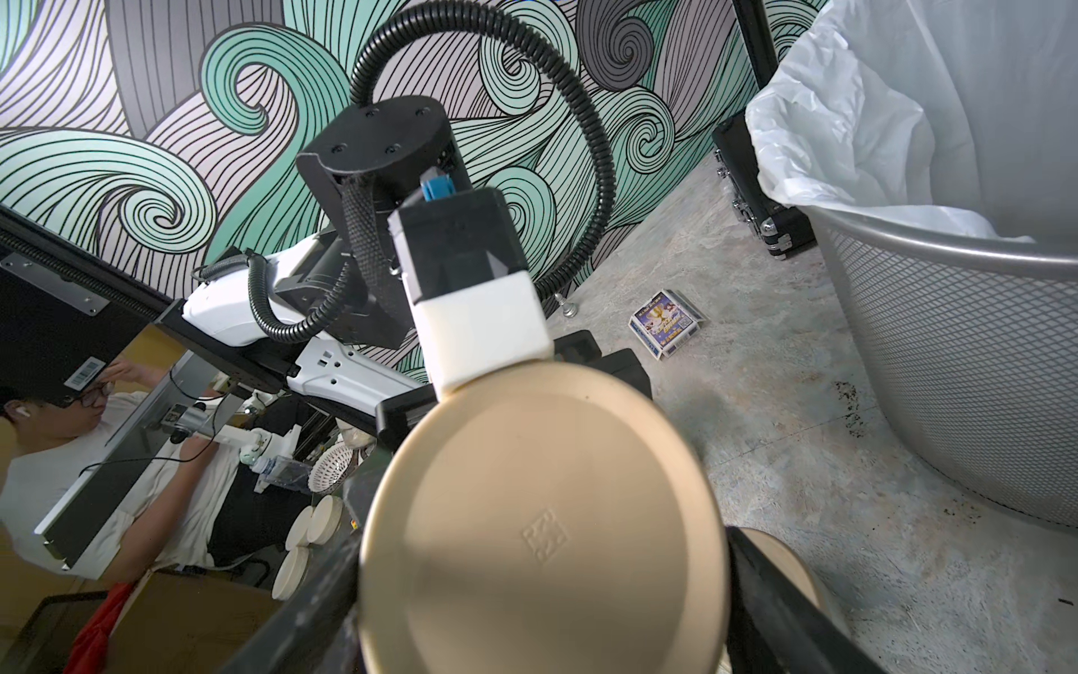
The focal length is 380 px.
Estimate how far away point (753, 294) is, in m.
0.50
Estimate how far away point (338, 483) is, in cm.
80.1
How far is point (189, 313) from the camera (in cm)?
34.3
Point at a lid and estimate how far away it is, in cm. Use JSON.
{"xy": [544, 551], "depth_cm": 7.9}
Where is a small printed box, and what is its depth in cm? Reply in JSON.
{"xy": [668, 319], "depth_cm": 55.2}
